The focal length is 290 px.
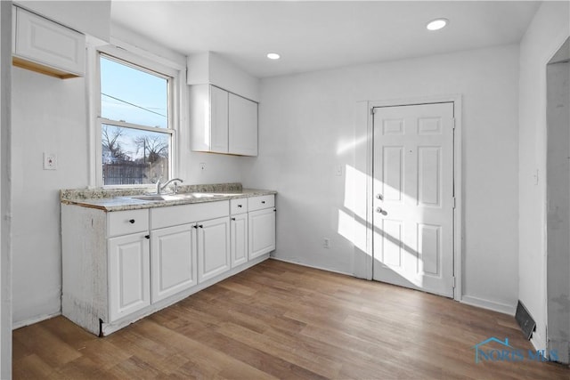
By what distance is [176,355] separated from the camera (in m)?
1.87

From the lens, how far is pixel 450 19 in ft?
7.52

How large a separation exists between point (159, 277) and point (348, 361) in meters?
1.54

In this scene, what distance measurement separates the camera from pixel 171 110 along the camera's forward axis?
10.6 ft

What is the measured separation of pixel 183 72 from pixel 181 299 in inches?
92.7

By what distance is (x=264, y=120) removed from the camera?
3.92m

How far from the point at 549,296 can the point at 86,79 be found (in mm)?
3742

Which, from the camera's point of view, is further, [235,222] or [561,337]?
[235,222]

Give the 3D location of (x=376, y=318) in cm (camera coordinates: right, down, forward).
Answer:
(74, 104, 238)

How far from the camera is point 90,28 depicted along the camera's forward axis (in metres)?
2.07

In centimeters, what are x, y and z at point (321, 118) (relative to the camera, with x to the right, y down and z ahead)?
(43, -85, 352)

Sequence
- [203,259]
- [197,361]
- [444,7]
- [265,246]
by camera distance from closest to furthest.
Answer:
[197,361]
[444,7]
[203,259]
[265,246]

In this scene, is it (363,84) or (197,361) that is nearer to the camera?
(197,361)

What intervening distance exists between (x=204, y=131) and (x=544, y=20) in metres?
2.96

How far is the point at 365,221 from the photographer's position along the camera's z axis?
325 centimetres

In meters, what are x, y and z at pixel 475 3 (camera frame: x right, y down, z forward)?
(1.36, -1.33, 2.09)

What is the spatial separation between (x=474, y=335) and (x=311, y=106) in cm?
274

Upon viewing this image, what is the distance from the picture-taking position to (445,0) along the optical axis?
2064 millimetres

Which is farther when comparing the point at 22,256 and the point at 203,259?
the point at 203,259

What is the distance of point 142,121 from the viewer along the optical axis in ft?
9.66

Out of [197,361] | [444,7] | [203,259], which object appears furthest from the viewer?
[203,259]

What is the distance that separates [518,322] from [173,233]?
2.89 meters

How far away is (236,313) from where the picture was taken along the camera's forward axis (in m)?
2.42
